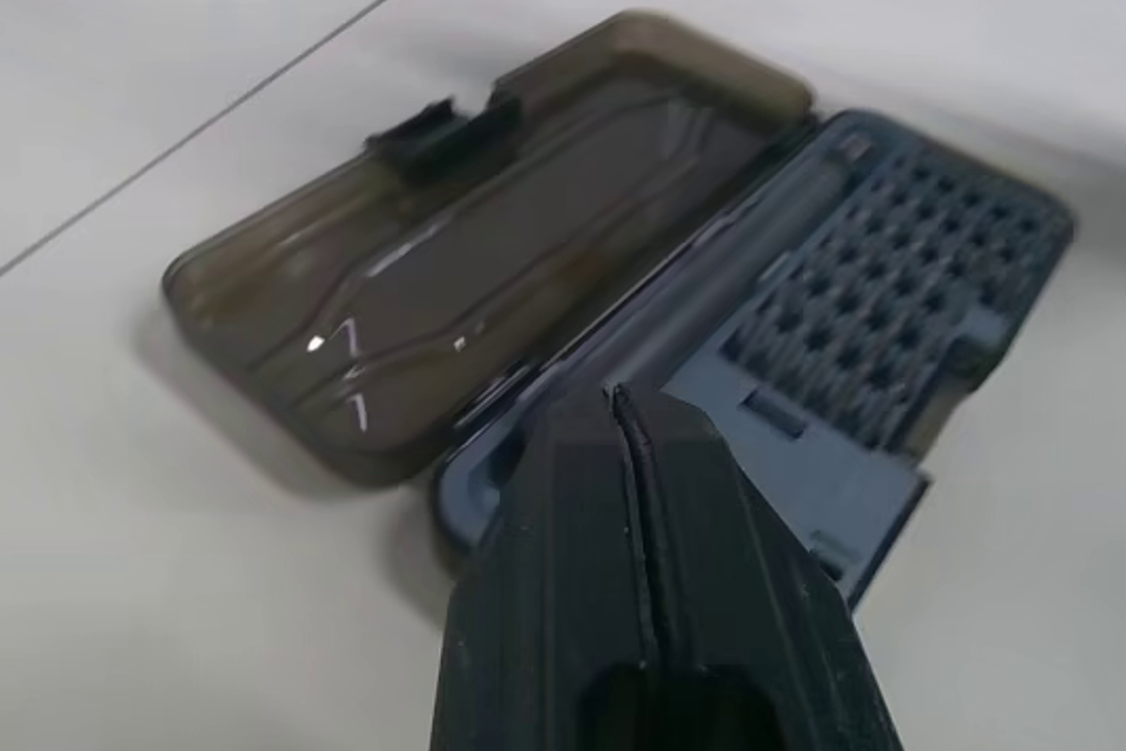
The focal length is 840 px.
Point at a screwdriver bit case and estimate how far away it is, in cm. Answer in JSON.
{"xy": [648, 216], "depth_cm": 23.2}
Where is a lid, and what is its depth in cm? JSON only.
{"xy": [395, 292], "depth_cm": 20.2}
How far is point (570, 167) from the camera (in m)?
0.240
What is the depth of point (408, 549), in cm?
16.6
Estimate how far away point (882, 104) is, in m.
0.288
